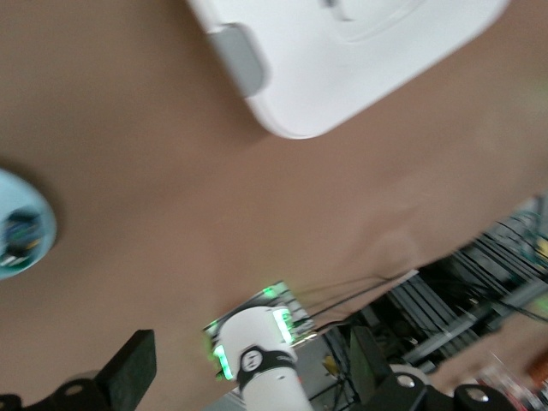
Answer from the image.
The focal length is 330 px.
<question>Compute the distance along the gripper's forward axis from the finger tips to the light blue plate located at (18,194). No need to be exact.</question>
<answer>28 cm</answer>
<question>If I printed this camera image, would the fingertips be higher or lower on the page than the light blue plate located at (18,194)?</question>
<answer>lower</answer>
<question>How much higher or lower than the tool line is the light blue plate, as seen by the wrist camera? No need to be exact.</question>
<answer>up: 6 cm</answer>
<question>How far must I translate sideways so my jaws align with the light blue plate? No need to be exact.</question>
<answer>left: 34 cm</answer>
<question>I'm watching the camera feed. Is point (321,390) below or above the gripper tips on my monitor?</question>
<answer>below</answer>
